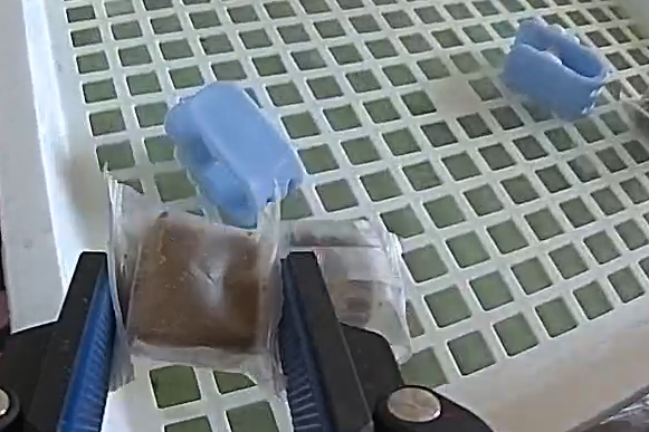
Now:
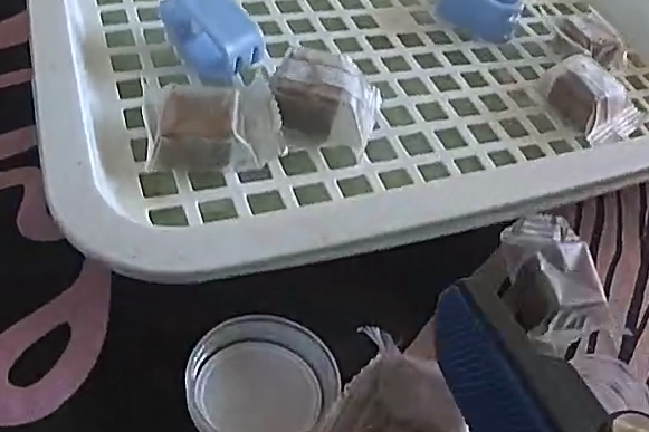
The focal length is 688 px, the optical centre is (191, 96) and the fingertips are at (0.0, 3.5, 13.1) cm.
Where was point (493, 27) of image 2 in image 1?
[570, 102]
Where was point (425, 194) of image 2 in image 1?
[509, 385]
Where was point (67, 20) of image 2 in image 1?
[42, 141]
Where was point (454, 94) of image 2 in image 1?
[530, 205]
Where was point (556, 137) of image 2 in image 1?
out of view
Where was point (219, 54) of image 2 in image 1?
[242, 189]
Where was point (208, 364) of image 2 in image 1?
out of view
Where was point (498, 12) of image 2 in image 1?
[578, 86]
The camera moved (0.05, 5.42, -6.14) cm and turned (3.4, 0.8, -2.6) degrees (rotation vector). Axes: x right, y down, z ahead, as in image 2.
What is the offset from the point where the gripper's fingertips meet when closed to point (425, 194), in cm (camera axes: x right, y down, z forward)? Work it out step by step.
Match in image 1: (509, 385)
Lens distortion: too large to triangulate
Estimated depth ≈ 18.7 cm
Right of the camera ≈ 6.7 cm
Down from the camera ≈ 2.8 cm
Offset = (right, down, depth) - fingertips = (6.7, 2.8, 18.7) - (0.0, 3.5, 13.1) = (6.7, -0.7, 5.6) cm
Between the fingers? no
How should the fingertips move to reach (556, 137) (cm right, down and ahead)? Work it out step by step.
Match in image 1: out of view, so can't triangulate
Estimated depth ≈ 25.0 cm
Right of the camera ≈ 14.8 cm
Down from the camera ≈ 1.7 cm
Offset = (right, down, depth) - fingertips = (14.8, 1.7, 25.0) - (0.0, 3.5, 13.1) = (14.8, -1.8, 11.9) cm
Between the fingers? no
